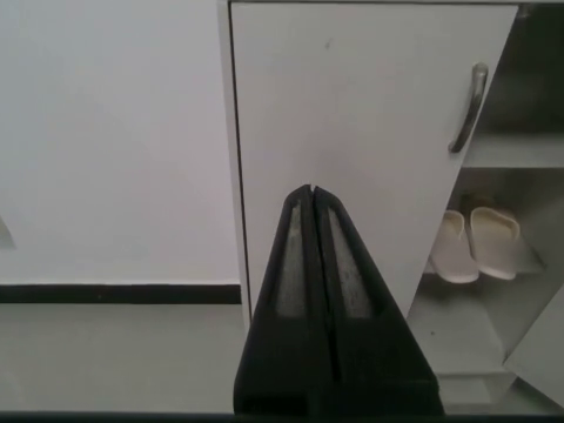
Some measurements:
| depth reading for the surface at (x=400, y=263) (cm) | 55.7 |
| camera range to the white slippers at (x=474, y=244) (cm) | 70.3 |
